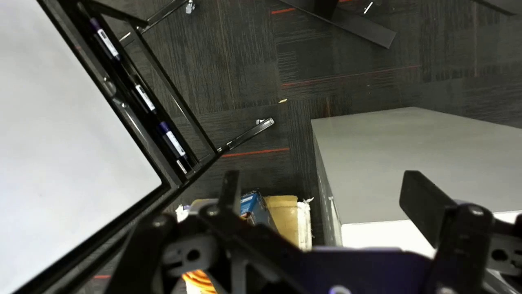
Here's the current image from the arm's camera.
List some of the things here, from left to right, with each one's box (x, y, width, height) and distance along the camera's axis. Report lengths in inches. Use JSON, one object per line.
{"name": "whiteboard", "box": [0, 0, 161, 293], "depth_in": 21.1}
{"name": "black metal stand", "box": [15, 0, 259, 294], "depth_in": 19.0}
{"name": "cardboard box", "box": [265, 196, 47, 54], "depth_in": 49.3}
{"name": "black metal stand", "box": [279, 0, 117, 49], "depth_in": 46.8}
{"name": "gray cabinet", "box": [312, 107, 210, 138], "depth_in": 23.9}

